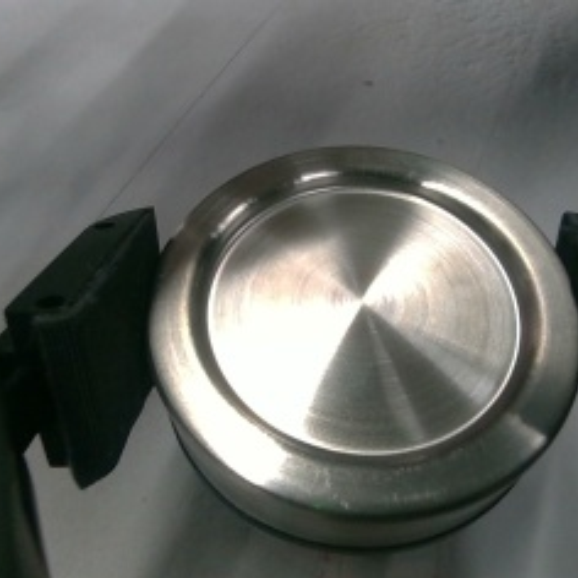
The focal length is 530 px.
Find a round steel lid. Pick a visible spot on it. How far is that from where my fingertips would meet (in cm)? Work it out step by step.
Where the fingertips would meet: at (347, 271), depth ≈ 10.8 cm
Round steel lid: at (363, 324), depth ≈ 8.4 cm
Forward = object depth − fingertip depth = 8.4 − 10.8 = -2.4 cm
Right of the fingertips ≈ 0.2 cm
Down from the fingertips ≈ 0.9 cm
Distance = √(forward² + right² + down²) = √((-2.4)² + 0.2² + 0.9²) = 2.6 cm
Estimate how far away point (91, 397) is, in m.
0.076
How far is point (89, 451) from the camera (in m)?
0.078
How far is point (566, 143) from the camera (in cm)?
17.4
